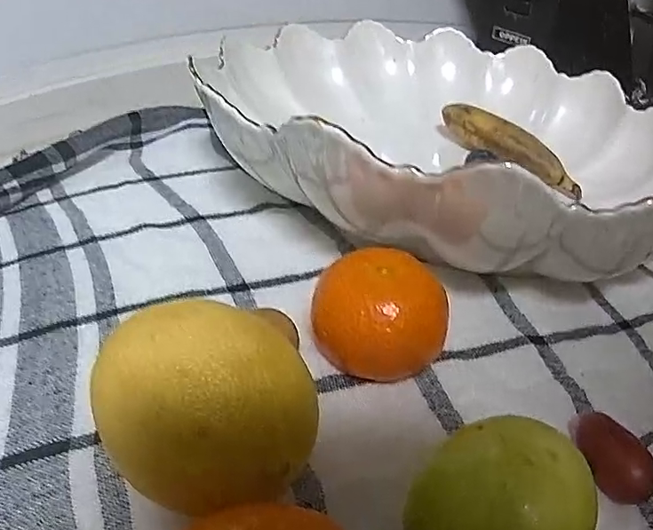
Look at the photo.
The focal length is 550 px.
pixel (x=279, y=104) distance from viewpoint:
13.2 inches
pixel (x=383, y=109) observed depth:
14.7 inches
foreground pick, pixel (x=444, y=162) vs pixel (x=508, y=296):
pixel (x=508, y=296)
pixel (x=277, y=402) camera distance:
4.6 inches
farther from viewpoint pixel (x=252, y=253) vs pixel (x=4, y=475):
pixel (x=252, y=253)
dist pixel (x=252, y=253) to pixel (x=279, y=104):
5.4 inches
